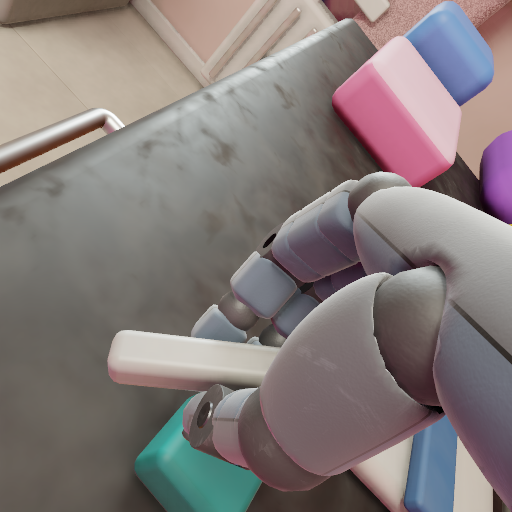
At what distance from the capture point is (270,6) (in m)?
1.518

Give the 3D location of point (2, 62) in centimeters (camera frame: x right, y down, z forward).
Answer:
(-75.0, -57.3, 132.8)

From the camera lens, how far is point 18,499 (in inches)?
6.80

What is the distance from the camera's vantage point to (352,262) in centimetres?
12.9

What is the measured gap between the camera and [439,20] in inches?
25.24

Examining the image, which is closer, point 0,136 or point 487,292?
point 487,292

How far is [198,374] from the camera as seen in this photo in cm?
13.3

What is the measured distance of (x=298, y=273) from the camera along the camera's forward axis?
0.141 m

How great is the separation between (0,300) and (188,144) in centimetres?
18.4

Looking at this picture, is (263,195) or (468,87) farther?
(468,87)

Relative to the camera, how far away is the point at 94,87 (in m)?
1.531

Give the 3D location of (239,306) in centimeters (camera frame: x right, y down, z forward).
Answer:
(-0.5, 1.7, 14.7)

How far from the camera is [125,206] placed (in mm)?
273

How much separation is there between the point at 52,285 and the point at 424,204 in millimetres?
188

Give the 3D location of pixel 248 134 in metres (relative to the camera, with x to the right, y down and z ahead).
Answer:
(-0.007, -0.109, 0.402)

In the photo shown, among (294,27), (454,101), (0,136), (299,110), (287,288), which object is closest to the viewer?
(287,288)

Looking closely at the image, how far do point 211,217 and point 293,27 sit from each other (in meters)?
1.447

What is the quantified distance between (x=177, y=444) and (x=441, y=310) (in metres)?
0.158

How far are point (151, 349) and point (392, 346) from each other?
83 mm

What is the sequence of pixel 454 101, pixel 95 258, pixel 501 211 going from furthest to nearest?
pixel 501 211 → pixel 454 101 → pixel 95 258

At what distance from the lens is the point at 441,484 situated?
29.1cm

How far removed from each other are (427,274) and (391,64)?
0.519m
